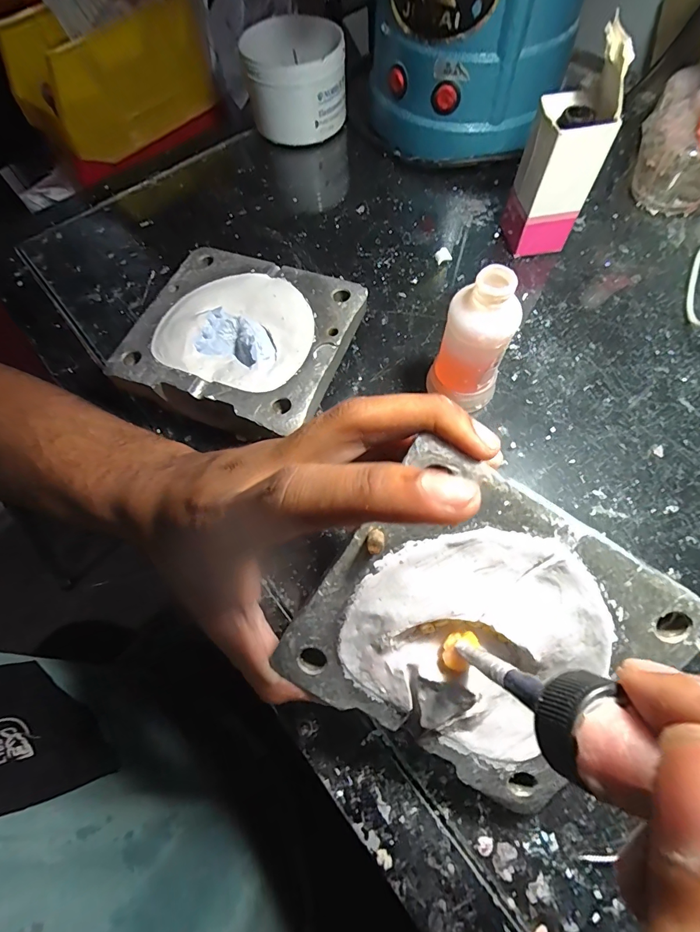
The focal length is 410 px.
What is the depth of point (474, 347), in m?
0.217
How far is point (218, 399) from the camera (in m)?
0.244
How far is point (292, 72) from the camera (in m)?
0.350
